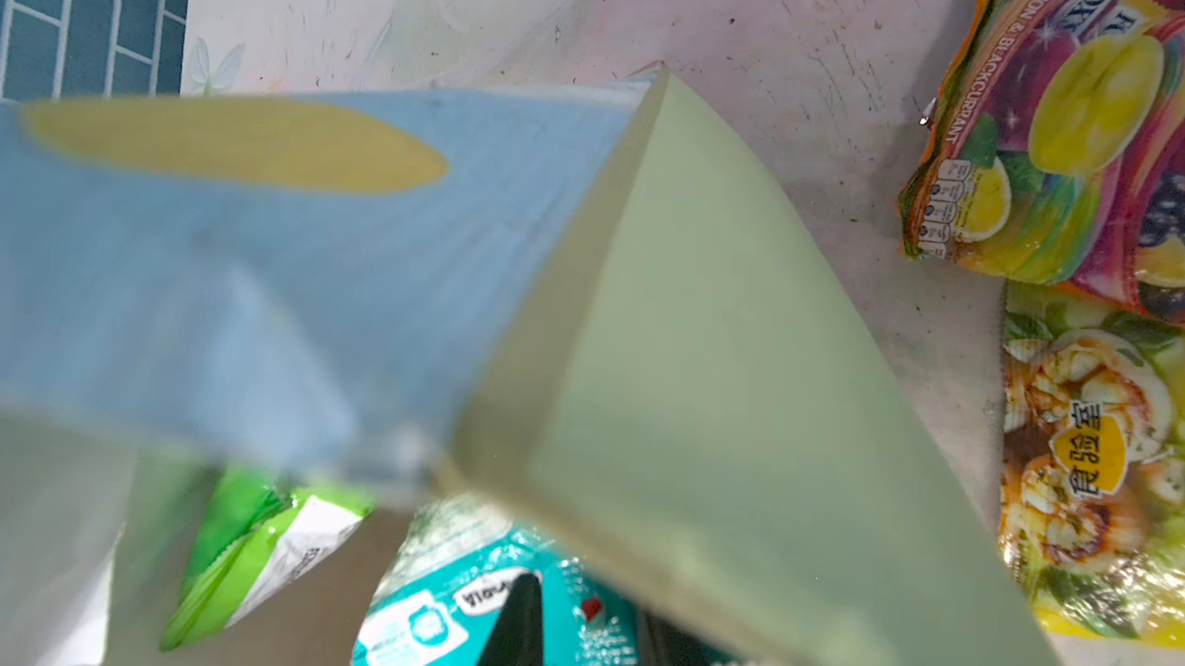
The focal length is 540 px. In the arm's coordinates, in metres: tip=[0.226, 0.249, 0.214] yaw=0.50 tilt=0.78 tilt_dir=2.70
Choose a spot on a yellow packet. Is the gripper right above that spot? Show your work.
Yellow packet: pixel (1166, 493)
Spot straight below the gripper: (781, 452)
Offset right in the image ~ 0.127 m
Offset up in the image ~ 0.000 m
Image right, in the arm's axes = (cos(yaw), sin(yaw)) = (cos(0.50), sin(0.50)) = (0.878, 0.479)
Image up, in the arm's axes = (-sin(yaw), cos(yaw)) = (-0.479, 0.878)
Move = offset right * image right + offset up * image up = 0.127 * (0.878, 0.479) + 0.000 * (-0.479, 0.878) = (0.112, 0.061) m
Target = tip + move = (0.226, 0.249) + (0.112, 0.061) = (0.338, 0.310) m
Distance to move = sqrt(0.112**2 + 0.061**2) = 0.128 m
Lined up (within 0.02 m)? 0.128 >= 0.02, so no
